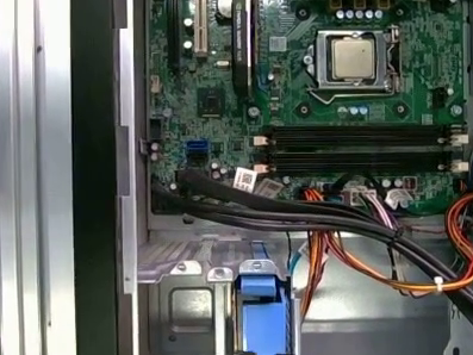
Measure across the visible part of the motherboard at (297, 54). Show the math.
Real size ≈ 24.5 cm
Edge pixels: (148, 54), (464, 54)
Size in pixels = 464 - 148 = 316 px
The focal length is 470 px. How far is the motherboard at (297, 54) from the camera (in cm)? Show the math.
Depth = focal length · real size / size in pixels = 470 · 24.5 / 316 = 36.4 cm
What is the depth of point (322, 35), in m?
0.360
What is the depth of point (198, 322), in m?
0.380
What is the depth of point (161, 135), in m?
0.356
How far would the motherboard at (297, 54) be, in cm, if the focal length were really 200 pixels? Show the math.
Depth = focal length · real size / size in pixels = 200 · 24.5 / 316 = 15.5 cm
